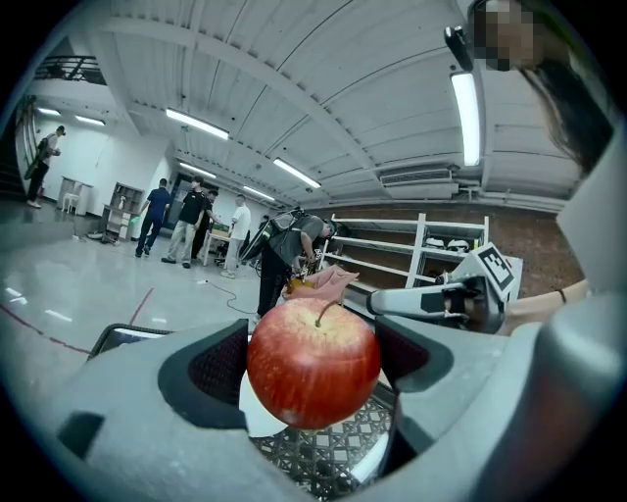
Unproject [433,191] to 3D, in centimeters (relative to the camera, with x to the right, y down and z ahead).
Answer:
(225.0, -105.3, 224.1)

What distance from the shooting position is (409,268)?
2.648 metres

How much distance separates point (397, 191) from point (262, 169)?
367.5 cm

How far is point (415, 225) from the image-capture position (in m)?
2.262

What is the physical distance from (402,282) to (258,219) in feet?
17.878

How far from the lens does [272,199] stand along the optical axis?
546.3cm

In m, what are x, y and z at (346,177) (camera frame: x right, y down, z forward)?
(0.795, -1.714, 3.396)

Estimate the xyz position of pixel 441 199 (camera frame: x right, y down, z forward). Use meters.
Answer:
(2.540, -0.959, 2.335)

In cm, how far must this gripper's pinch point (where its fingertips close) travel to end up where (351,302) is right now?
311.8

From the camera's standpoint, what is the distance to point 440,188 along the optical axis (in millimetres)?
2072

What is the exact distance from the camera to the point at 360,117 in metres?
1.651

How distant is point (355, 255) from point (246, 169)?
418.6 centimetres

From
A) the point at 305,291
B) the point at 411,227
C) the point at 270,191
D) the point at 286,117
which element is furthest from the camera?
the point at 270,191

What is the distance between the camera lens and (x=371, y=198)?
3682mm

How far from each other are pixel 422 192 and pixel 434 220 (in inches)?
23.63

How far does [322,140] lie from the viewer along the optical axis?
2363 millimetres

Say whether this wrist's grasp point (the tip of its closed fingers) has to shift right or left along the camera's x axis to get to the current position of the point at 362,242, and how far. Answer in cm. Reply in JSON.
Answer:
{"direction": "right", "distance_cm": 99.3}

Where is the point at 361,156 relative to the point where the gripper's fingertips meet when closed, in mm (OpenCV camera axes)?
(820, -1661, 2191)

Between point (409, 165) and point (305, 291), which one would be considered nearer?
point (305, 291)

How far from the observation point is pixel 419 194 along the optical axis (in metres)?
2.526

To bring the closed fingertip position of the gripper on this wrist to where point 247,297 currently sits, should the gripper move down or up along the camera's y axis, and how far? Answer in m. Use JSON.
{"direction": "down", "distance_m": 0.760}

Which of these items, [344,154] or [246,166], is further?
[246,166]

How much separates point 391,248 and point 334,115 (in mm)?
2512

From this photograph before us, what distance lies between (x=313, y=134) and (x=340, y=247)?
2729 millimetres

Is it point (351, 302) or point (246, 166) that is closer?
point (351, 302)

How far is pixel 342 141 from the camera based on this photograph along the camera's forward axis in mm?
1998

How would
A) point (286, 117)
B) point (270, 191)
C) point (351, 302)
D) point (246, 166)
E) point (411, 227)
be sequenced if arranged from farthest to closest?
point (270, 191) > point (246, 166) > point (351, 302) > point (411, 227) > point (286, 117)
